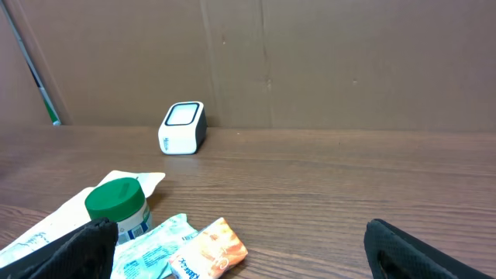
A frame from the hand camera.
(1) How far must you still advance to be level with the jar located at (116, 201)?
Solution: About 167 mm, forward only.
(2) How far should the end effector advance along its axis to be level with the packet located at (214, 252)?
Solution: 125 mm or so.
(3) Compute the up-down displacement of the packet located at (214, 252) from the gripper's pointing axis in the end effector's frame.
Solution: Looks like 156 mm down.
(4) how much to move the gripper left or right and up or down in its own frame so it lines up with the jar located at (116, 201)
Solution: Go 155 mm left and 121 mm down.
